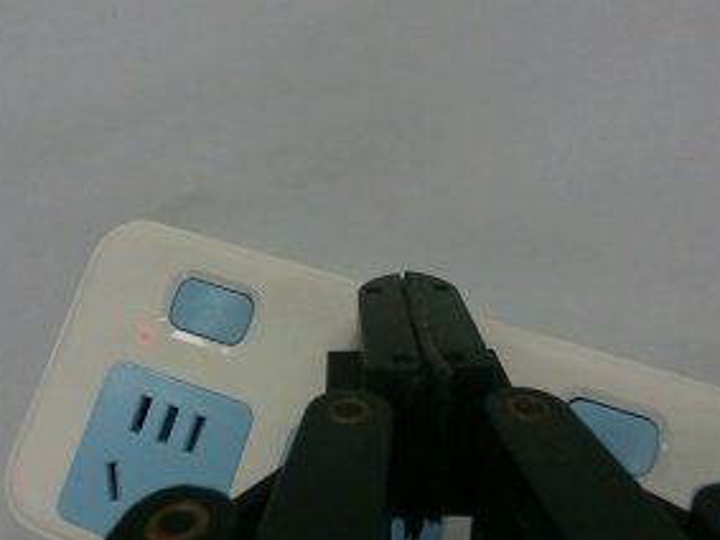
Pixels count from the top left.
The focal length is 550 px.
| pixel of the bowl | not in this picture |
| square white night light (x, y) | can't see any square white night light |
